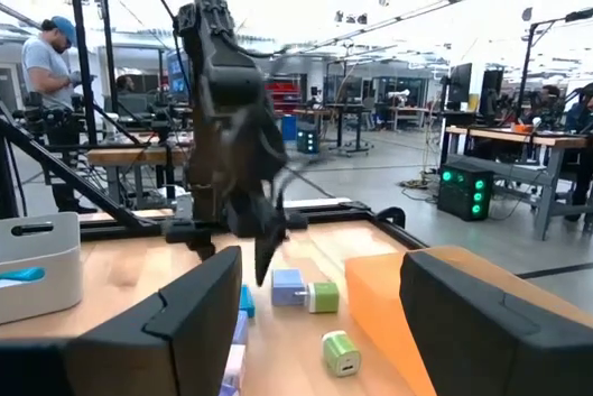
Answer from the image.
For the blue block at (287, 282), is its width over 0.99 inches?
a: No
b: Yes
b
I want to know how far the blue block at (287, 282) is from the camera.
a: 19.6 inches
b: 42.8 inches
a
